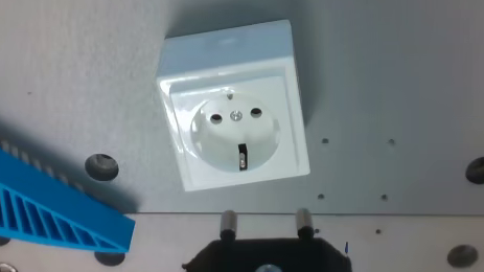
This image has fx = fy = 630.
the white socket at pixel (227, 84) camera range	0.271 metres
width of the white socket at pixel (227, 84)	0.059 metres
